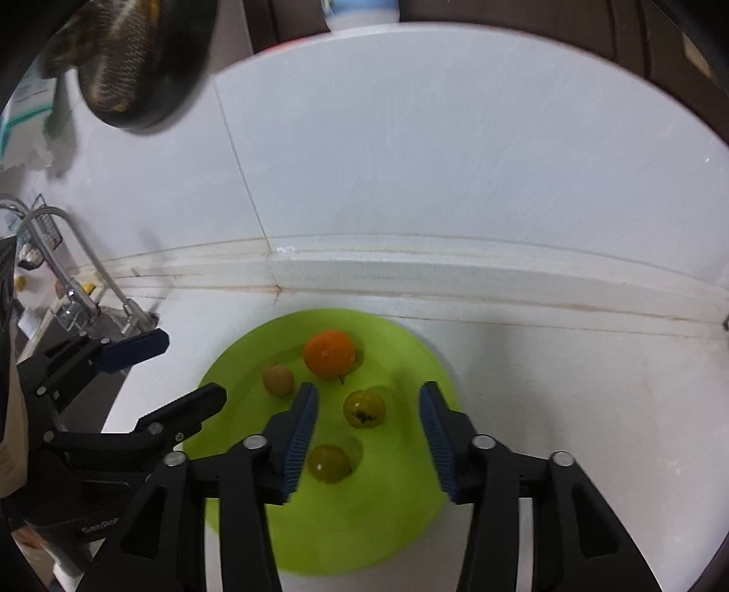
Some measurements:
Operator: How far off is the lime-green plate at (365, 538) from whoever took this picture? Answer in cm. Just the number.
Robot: 13.1
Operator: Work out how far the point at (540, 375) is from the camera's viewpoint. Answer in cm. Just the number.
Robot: 20.2
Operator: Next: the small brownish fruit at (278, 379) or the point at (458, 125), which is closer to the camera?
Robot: point at (458, 125)
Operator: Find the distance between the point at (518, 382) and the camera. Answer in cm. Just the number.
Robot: 20.2
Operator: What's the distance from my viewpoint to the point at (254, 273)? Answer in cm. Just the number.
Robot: 30.5
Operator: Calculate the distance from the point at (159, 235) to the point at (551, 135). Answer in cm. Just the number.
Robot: 45.7
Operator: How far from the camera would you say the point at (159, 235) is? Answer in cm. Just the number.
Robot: 30.3
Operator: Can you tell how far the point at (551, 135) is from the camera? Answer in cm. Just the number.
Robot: 14.4
